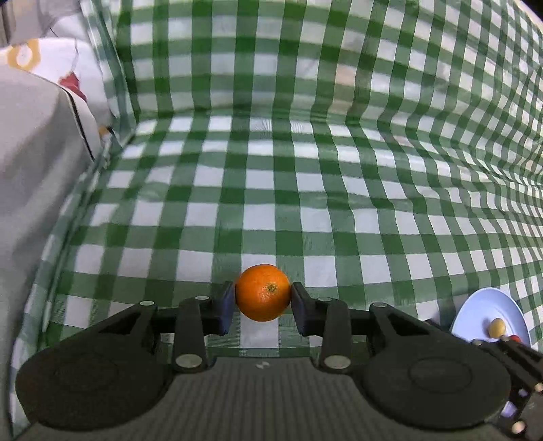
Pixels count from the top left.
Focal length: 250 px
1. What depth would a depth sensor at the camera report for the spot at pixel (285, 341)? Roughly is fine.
20 centimetres
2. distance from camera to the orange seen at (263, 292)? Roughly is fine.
14 centimetres
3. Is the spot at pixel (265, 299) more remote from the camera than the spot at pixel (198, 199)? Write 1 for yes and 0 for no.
0
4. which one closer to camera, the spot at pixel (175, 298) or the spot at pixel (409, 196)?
The spot at pixel (175, 298)
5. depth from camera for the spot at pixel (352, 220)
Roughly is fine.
28 centimetres
